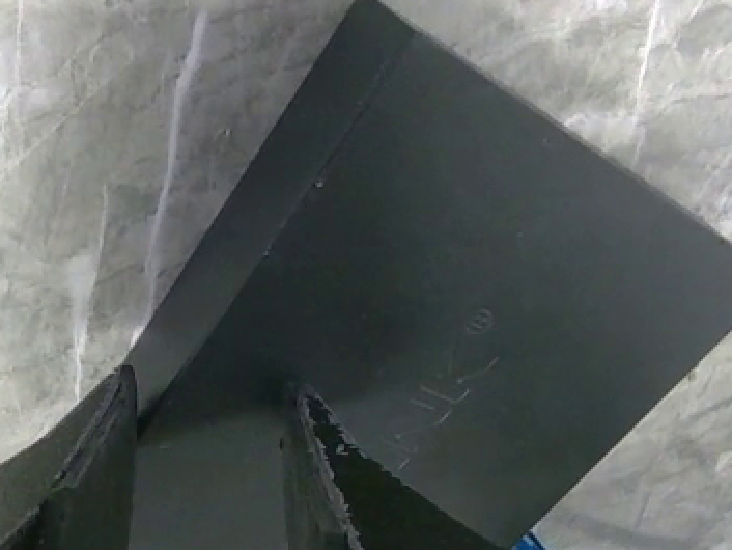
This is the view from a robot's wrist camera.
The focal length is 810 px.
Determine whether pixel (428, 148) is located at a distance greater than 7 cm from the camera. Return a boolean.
True

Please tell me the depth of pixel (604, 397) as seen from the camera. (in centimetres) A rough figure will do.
Roughly 17 cm

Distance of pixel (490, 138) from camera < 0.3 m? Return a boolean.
True

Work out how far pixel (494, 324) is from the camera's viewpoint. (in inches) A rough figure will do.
Roughly 6 in

